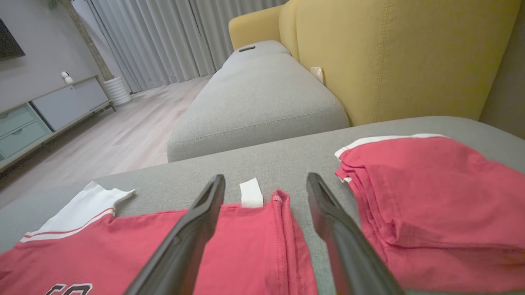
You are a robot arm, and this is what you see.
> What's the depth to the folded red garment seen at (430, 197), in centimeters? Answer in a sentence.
From where the picture was taken, the folded red garment seen at (430, 197) is about 17 centimeters away.
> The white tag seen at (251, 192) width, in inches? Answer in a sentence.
The real width of the white tag seen at (251, 192) is roughly 1 inch.
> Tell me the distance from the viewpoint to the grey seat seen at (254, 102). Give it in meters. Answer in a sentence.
Seen from the camera, the grey seat seen at (254, 102) lies at a depth of 0.63 meters.
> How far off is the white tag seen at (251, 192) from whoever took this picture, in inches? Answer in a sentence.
Looking through the camera, the white tag seen at (251, 192) is about 10 inches away.
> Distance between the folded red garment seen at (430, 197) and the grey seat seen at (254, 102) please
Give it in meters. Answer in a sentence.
The segment joining the folded red garment seen at (430, 197) and the grey seat seen at (254, 102) has a length of 0.54 meters.
